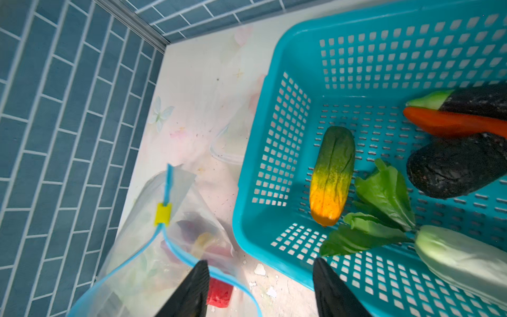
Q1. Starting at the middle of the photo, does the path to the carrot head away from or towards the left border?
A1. away from

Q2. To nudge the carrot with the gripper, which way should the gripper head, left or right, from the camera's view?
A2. right

